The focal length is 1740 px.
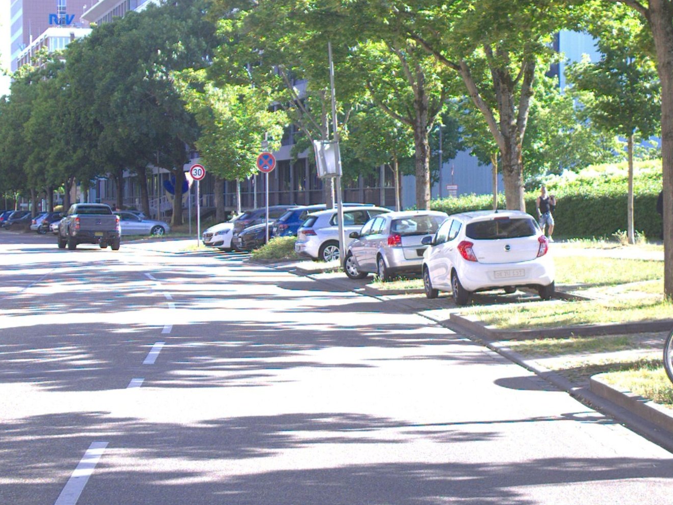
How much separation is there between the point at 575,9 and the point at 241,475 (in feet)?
54.7

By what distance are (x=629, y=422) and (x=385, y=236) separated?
24.2 m

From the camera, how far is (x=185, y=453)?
11.0 metres

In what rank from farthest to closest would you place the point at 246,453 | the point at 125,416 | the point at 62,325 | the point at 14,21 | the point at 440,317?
the point at 14,21 → the point at 440,317 → the point at 62,325 → the point at 125,416 → the point at 246,453

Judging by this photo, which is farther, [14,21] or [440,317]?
[14,21]

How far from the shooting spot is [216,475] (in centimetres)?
1006

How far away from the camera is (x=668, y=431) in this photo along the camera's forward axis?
12.4 metres

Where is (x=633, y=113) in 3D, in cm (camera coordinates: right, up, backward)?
(703, 327, -4143)

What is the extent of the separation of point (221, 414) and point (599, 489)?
13.3 ft

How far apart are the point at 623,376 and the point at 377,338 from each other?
6669 millimetres

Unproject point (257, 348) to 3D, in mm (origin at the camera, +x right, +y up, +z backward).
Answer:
(-887, -1071, -19636)

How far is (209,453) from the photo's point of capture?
11038 millimetres

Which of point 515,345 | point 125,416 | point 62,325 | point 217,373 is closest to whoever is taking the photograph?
point 125,416

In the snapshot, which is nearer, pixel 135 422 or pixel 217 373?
pixel 135 422

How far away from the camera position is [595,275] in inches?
1295

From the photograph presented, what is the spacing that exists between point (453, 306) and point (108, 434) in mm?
16815

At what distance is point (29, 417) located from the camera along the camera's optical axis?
12995 millimetres

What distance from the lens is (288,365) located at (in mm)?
17370

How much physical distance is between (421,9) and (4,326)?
1121 cm

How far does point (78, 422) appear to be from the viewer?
12.6m

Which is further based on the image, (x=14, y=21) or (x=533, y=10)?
(x=14, y=21)

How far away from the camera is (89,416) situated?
42.5 ft

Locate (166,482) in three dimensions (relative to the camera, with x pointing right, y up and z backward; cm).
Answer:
(-96, -129, -981)
